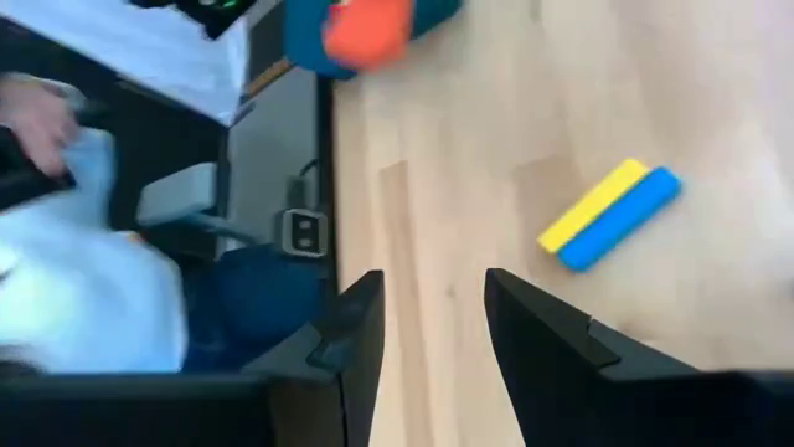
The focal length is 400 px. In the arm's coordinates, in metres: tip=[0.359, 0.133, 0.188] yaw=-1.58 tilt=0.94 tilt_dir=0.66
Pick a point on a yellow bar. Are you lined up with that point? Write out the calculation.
Yellow bar: at (629, 173)
Where the gripper would land if lowered straight down: (608, 331)
Error right in the image: about 0.031 m
Error up in the image: about 0.085 m
Image right, in the arm's axes = (cos(yaw), sin(yaw)) = (cos(-1.58), sin(-1.58)) = (-0.009, -1.000)
Image up, in the arm's axes = (-sin(yaw), cos(yaw)) = (1.000, -0.009)
Move = error right * image right + error up * image up = 0.031 * (-0.009, -1.000) + 0.085 * (1.000, -0.009) = (0.085, -0.032) m
Goal = tip + move = (0.359, 0.133) + (0.085, -0.032) = (0.444, 0.101) m
Distance to move = sqrt(0.085^2 + (-0.032)^2) = 0.091 m
Lined up (within 0.02 m)? 0.091 >= 0.02, so no
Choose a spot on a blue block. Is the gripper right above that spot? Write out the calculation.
Blue block: at (658, 188)
Where the gripper would land if lowered straight down: (608, 331)
Error right in the image: about 0.043 m
Error up in the image: about 0.072 m
Image right, in the arm's axes = (cos(yaw), sin(yaw)) = (cos(-1.58), sin(-1.58)) = (-0.009, -1.000)
Image up, in the arm's axes = (-sin(yaw), cos(yaw)) = (1.000, -0.009)
Move = error right * image right + error up * image up = 0.043 * (-0.009, -1.000) + 0.072 * (1.000, -0.009) = (0.072, -0.044) m
Goal = tip + move = (0.359, 0.133) + (0.072, -0.044) = (0.431, 0.089) m
Distance to move = sqrt(0.072^2 + (-0.044)^2) = 0.084 m
Lined up (within 0.02 m)? 0.084 >= 0.02, so no
